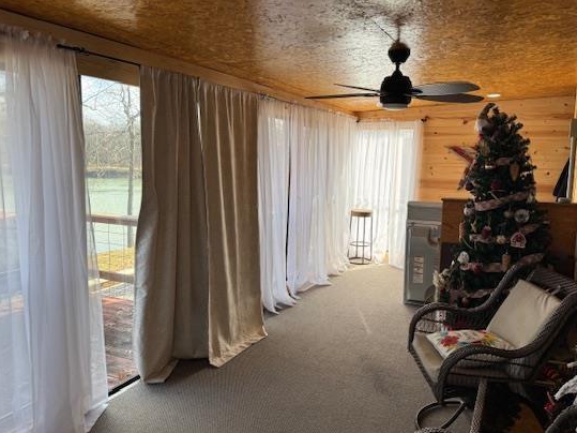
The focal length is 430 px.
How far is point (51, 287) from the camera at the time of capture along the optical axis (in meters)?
2.39

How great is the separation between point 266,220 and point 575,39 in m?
2.84

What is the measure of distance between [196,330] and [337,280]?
2672 millimetres

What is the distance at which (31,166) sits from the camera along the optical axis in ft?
7.52

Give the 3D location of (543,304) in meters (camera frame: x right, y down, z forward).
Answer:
(1.35, 0.47, 2.25)

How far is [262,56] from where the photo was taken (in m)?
3.13

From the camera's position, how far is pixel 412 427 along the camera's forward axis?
2.57 meters

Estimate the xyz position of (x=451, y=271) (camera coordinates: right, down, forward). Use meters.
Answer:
(1.20, 0.41, 3.15)

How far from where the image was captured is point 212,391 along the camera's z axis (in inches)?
117

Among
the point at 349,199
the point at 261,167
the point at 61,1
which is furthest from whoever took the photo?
the point at 349,199

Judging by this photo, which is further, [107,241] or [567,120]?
[567,120]

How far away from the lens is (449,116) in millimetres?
5737

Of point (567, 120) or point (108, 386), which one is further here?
point (567, 120)

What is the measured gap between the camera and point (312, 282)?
5.40m

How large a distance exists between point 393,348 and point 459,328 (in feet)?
3.26

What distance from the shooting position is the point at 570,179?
3902mm

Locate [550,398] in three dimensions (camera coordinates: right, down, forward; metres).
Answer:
(1.08, 0.75, 1.74)

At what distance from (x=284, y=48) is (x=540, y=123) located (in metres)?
3.62

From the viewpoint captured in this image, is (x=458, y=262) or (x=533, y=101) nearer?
(x=458, y=262)

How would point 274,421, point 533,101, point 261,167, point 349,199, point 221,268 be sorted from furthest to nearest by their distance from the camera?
point 349,199 > point 533,101 > point 261,167 > point 221,268 > point 274,421

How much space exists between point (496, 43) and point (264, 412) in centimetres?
272

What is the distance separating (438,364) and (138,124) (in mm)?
2480

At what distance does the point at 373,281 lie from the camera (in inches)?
222
